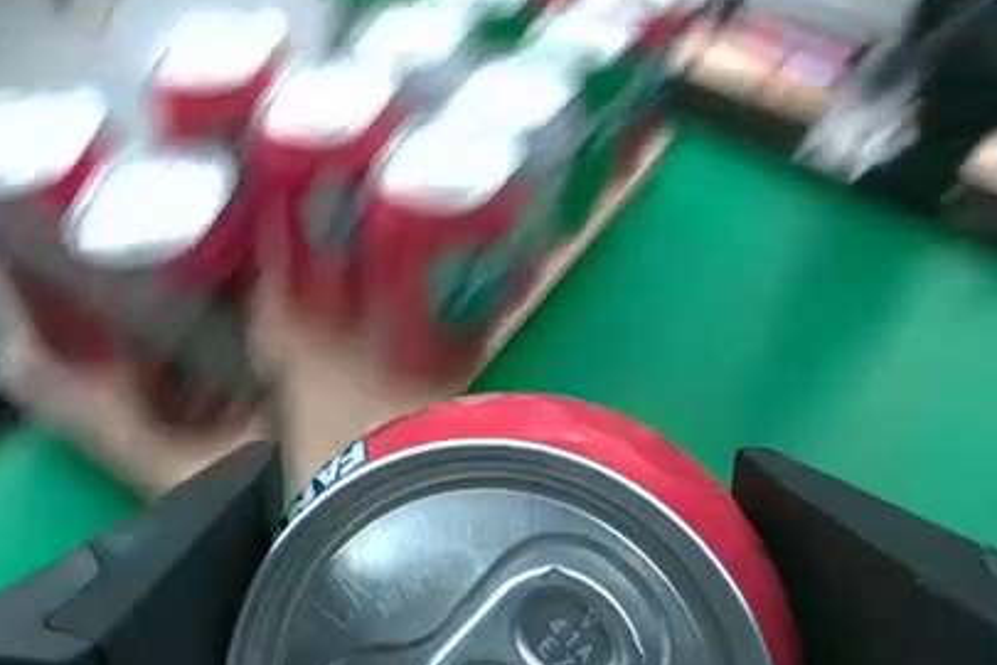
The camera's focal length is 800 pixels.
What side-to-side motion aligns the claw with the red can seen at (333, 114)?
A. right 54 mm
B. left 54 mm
B. left 54 mm
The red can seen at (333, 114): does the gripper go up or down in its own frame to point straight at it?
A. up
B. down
A. up
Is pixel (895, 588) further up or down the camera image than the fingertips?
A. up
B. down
B. down
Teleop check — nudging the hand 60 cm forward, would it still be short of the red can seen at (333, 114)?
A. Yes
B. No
B. No
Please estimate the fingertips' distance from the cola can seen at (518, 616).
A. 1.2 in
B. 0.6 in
A. 1.2 in
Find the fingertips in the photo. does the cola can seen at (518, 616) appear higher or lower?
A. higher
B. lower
B. lower
